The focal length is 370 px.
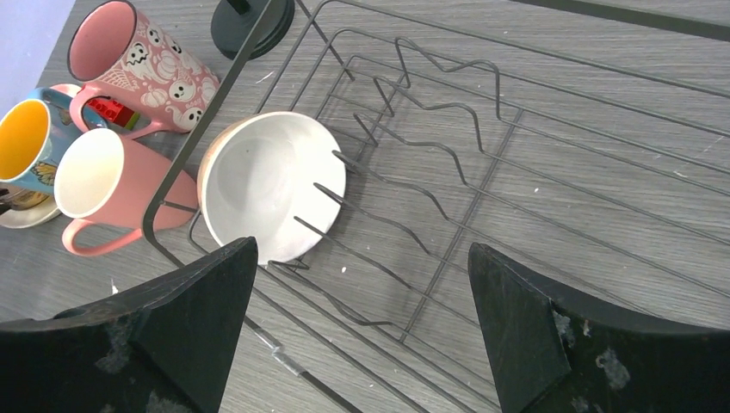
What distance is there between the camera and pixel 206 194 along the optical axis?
0.24 metres

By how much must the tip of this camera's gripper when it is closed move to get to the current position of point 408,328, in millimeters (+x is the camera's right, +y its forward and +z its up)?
(36, 150, -80)

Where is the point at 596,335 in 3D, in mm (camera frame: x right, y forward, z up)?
(42, 67, -23)

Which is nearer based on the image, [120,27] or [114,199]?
[114,199]

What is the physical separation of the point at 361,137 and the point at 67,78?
496 millimetres

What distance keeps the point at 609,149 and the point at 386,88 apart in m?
0.20

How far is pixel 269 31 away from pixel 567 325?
0.44 m

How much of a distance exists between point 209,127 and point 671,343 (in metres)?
0.45

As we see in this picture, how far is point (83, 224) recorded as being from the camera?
333 millimetres

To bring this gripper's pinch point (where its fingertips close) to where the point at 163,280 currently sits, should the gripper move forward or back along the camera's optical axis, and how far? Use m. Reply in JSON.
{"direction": "back", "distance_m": 0.051}

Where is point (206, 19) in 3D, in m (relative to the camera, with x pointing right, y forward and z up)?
(-0.210, 0.481, 0.246)

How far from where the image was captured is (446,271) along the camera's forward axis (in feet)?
0.99

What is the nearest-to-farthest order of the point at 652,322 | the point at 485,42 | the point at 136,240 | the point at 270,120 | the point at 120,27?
the point at 652,322 < the point at 270,120 < the point at 485,42 < the point at 120,27 < the point at 136,240

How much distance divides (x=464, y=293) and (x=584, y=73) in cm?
20.8

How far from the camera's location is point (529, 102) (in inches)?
12.41

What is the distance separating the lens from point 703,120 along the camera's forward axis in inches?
10.61

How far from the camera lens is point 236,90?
43.1 centimetres

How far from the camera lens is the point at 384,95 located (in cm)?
32.9

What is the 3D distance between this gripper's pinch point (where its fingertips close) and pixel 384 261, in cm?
17.6

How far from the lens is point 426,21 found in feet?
1.19

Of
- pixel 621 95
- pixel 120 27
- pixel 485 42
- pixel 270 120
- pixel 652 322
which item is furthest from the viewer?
pixel 120 27

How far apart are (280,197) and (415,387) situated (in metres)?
0.19

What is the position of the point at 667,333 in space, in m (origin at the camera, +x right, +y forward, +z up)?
(0.044, 0.054, -0.018)

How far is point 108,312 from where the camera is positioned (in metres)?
0.07

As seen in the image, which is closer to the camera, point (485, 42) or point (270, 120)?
point (270, 120)

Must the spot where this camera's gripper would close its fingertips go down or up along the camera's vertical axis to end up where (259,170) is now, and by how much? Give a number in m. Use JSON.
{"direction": "up", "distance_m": 0.048}

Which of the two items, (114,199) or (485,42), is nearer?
(114,199)
